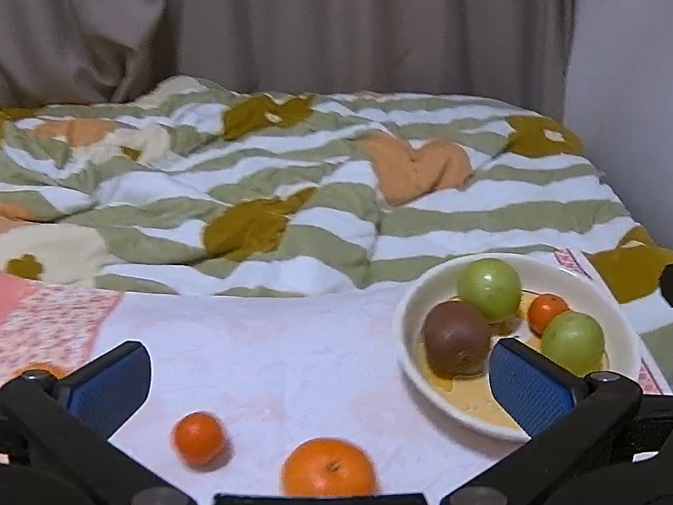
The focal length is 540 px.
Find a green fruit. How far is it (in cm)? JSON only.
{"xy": [488, 282], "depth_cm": 42.5}
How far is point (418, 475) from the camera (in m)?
0.333
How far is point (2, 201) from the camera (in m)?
0.917
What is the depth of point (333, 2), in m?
1.403
